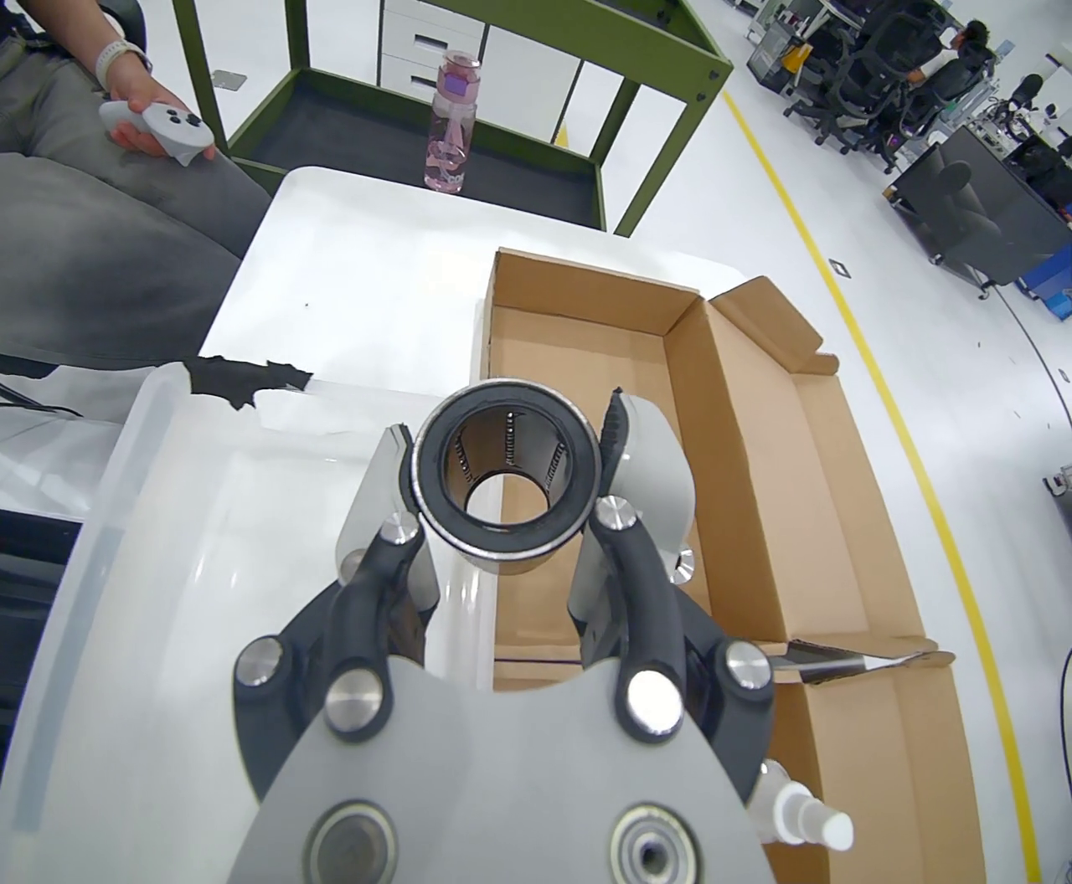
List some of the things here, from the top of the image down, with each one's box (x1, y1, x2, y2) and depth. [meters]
- white drawer cabinet: [378, 0, 580, 142]; 1.483 m
- green metal cart: [173, 0, 732, 236]; 0.745 m
- black office chair: [784, 13, 933, 154]; 2.692 m
- pink water bottle: [425, 50, 480, 193]; 0.620 m
- brown cardboard box: [484, 250, 985, 884]; 0.321 m
- translucent plastic bin: [0, 365, 494, 884]; 0.270 m

